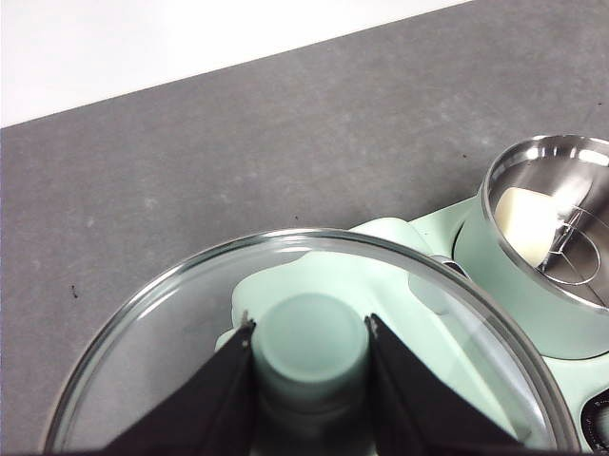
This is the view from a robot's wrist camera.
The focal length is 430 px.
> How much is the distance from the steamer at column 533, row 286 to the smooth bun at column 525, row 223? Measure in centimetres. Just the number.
5.4
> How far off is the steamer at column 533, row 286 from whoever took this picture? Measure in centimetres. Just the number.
28.6
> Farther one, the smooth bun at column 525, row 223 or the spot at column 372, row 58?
spot at column 372, row 58
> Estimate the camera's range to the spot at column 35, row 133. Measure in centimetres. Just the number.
54.3
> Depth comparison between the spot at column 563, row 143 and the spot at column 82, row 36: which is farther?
spot at column 82, row 36
